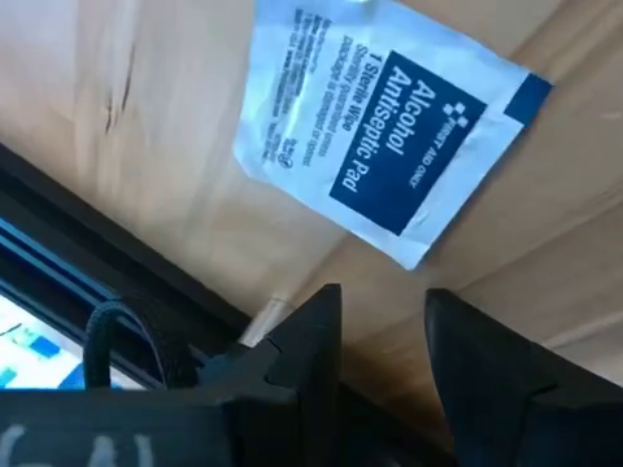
**Question:** What distance lies between the white packet located at (390, 109) and the tips of the gripper? Measure in centimetres.
**Answer:** Approx. 5.4 centimeters

